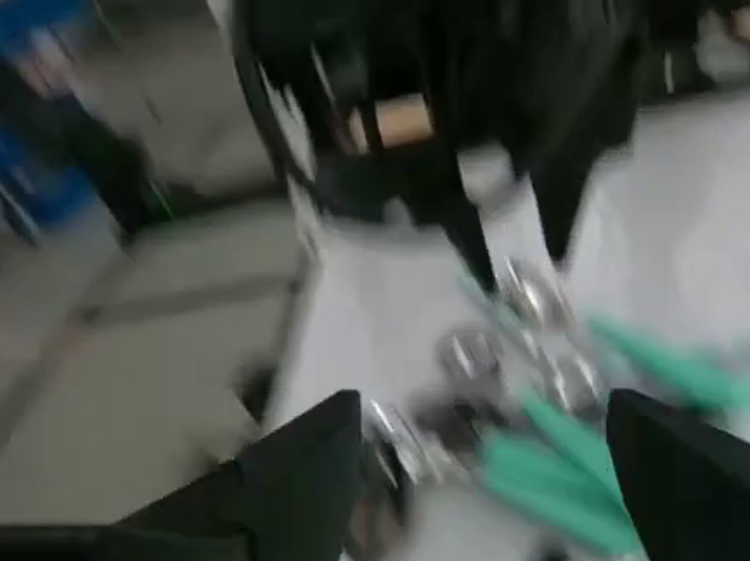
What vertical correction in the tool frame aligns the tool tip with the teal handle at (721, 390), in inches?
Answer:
3.1 inches down.
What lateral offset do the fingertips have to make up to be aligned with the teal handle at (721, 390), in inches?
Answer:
5.4 inches right.
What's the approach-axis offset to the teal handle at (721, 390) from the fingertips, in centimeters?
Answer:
Roughly 15.4 centimeters.
